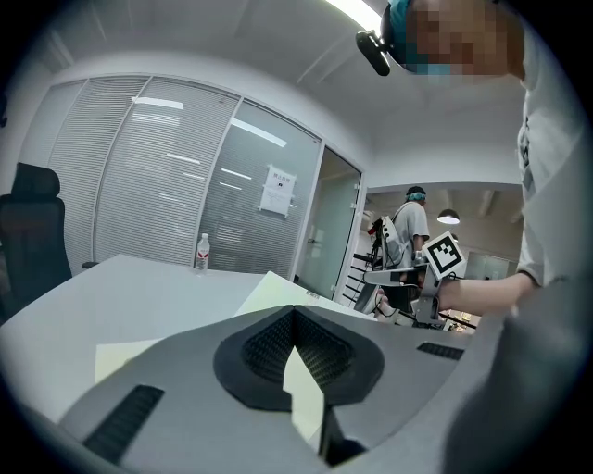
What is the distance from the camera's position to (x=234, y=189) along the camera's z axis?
1.196 meters

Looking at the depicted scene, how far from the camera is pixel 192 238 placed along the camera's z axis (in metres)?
1.060

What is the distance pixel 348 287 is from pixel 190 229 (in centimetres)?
224.3

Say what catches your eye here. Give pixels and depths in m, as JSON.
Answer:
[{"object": "yellow folder", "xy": [269, 292], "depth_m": 0.368}]

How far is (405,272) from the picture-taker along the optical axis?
21.1cm

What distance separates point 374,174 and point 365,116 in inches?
48.36

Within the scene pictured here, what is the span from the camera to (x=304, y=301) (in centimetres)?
32.2

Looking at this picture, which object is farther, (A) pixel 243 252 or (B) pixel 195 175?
(A) pixel 243 252

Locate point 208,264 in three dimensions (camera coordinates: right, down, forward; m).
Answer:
(-0.804, 0.253, 1.170)

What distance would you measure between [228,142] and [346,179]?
6.085ft

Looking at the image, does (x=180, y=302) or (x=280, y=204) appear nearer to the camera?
(x=180, y=302)

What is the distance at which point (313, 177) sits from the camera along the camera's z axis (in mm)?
1596

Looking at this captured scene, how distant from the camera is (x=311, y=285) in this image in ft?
8.044

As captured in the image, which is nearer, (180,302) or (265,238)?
(180,302)

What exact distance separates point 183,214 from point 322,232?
2.023 metres

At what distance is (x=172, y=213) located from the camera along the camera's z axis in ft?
3.115

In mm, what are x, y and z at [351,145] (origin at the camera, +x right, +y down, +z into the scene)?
(882, -1435, 1865)

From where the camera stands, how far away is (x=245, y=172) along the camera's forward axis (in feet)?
3.982
